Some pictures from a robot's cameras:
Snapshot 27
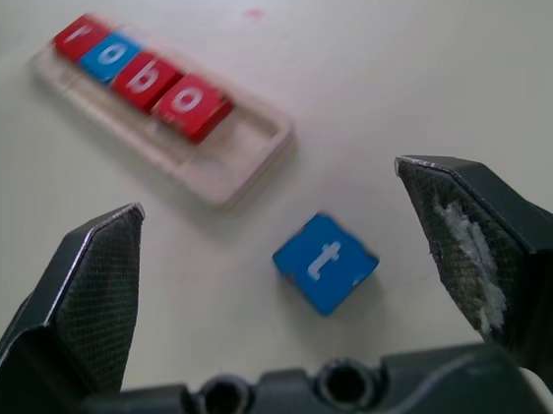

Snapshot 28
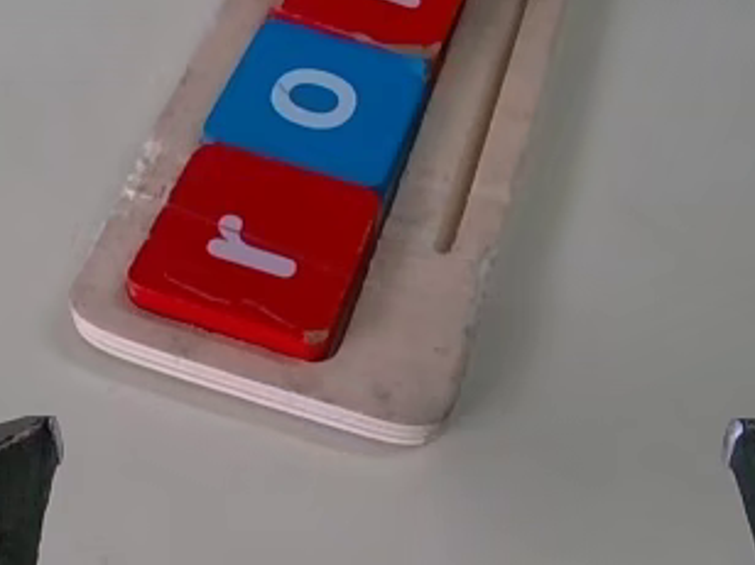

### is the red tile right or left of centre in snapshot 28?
left

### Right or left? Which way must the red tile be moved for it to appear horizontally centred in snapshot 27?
right

